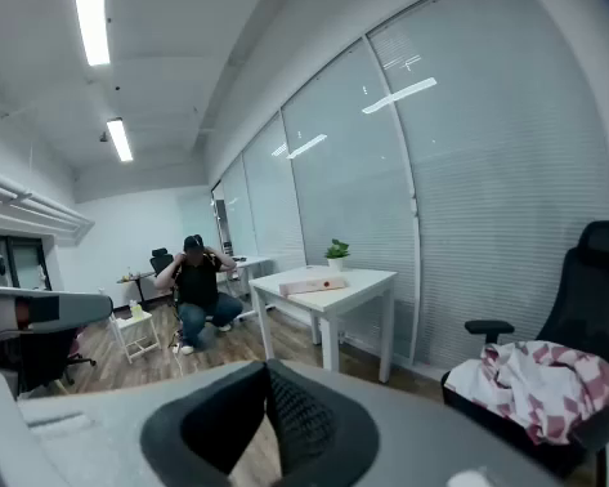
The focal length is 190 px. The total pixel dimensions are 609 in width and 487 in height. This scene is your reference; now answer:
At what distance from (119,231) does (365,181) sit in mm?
4594

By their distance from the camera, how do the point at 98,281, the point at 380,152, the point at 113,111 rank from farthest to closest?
the point at 98,281 > the point at 113,111 > the point at 380,152

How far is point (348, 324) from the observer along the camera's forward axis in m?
1.695

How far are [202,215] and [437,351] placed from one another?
4.724m

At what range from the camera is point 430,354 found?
43.81 inches

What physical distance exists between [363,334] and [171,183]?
4.722 meters

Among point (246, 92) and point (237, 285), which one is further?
point (237, 285)

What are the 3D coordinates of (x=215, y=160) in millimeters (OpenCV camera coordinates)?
(-1775, -1776, 3643)

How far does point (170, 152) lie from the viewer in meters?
3.774

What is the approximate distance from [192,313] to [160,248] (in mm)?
2925

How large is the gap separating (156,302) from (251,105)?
14.102 feet

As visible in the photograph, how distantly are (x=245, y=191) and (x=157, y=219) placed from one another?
2403 millimetres

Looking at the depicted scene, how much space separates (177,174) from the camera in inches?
152.22

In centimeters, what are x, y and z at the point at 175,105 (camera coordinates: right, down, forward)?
(-198.0, -237.4, 244.2)

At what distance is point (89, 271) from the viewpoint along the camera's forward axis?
8.227 ft

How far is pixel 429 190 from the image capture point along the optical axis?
3.489 ft

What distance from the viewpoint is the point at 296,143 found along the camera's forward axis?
1.830 meters

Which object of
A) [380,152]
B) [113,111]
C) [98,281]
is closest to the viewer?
[380,152]

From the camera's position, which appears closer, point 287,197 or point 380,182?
point 380,182

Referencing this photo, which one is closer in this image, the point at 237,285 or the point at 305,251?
the point at 305,251

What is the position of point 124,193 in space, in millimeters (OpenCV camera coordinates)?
(-3827, -1216, 3102)

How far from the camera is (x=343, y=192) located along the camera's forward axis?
5.046ft

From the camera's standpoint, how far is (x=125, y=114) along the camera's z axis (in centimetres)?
204.2
